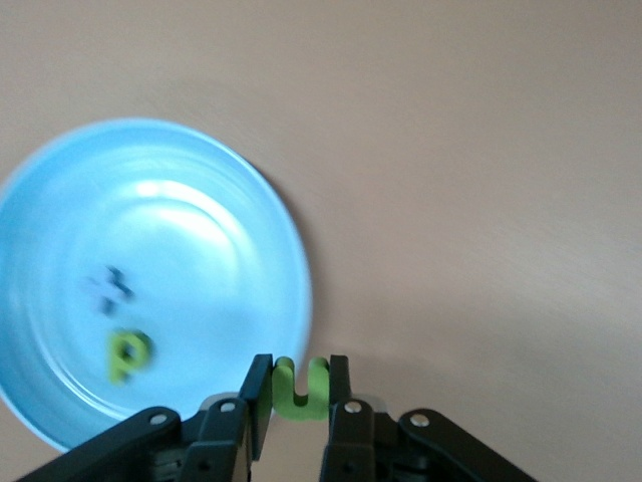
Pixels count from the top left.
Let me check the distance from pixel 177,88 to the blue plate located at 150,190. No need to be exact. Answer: Approximately 3 in
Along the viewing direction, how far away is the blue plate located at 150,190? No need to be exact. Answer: Approximately 9 in
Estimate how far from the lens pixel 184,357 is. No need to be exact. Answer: Approximately 9 in
